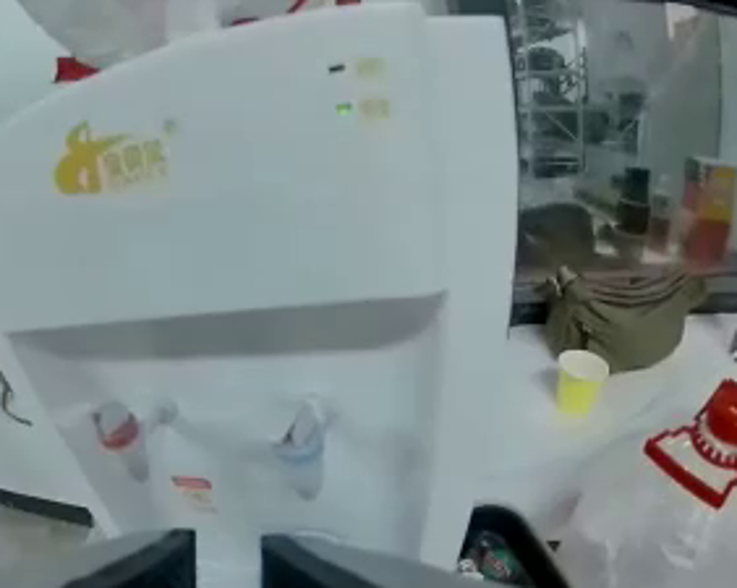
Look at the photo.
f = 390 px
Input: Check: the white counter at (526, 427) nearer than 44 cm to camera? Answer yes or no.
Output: no
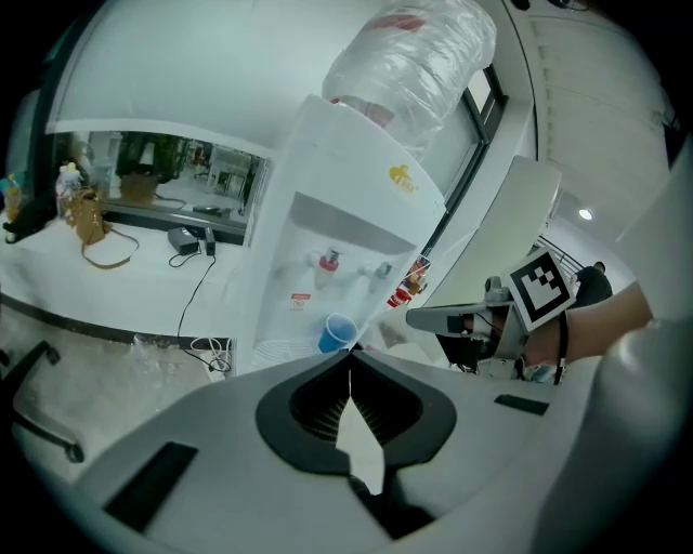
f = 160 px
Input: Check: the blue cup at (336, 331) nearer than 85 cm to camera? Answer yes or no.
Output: yes
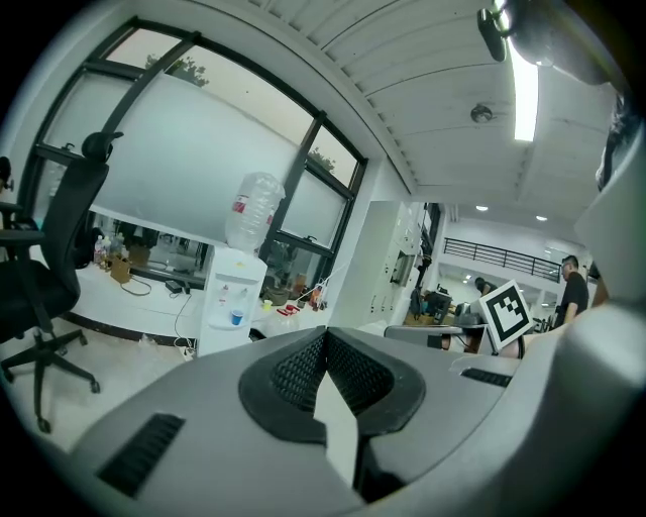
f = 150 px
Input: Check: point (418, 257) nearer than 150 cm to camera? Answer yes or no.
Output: no
